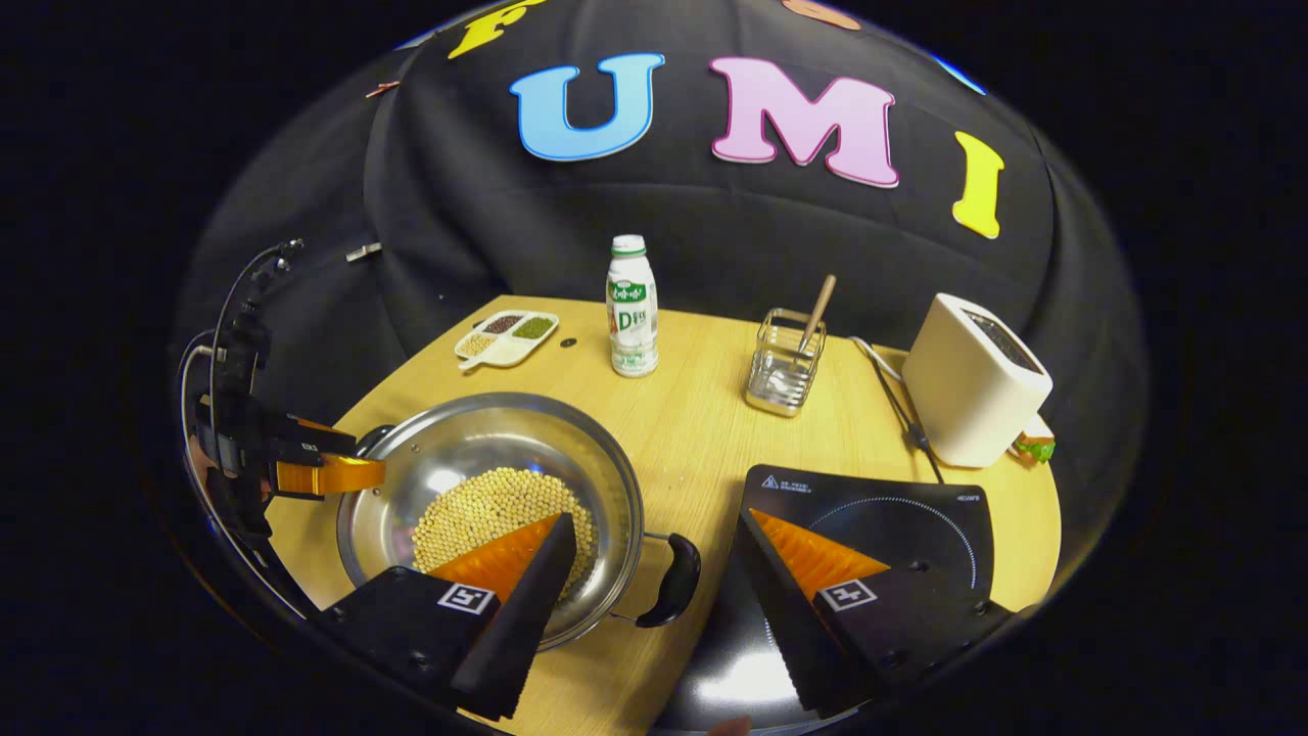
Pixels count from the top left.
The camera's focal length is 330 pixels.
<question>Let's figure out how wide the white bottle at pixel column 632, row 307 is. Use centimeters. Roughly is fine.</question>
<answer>~6 centimeters.</answer>
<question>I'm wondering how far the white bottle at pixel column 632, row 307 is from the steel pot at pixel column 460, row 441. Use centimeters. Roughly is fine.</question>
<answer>~26 centimeters.</answer>
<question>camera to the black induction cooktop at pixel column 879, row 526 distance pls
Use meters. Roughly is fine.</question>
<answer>~0.20 meters.</answer>
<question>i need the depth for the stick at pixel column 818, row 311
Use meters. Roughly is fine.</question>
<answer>~0.39 meters.</answer>
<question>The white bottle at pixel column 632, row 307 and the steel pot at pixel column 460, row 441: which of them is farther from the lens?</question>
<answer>The white bottle.</answer>
